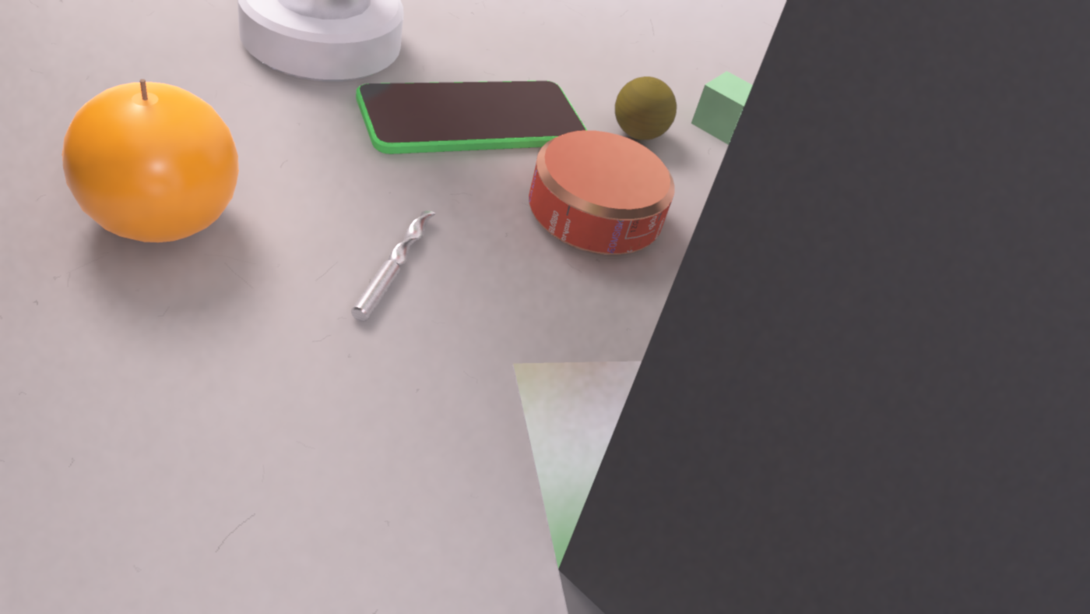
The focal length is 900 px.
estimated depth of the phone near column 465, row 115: 59.3cm
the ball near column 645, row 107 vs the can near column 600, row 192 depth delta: 8.2cm
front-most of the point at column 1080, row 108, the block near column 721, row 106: The point at column 1080, row 108
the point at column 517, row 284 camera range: 49.8cm
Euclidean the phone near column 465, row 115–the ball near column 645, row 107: 12.0cm
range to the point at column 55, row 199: 47.6cm
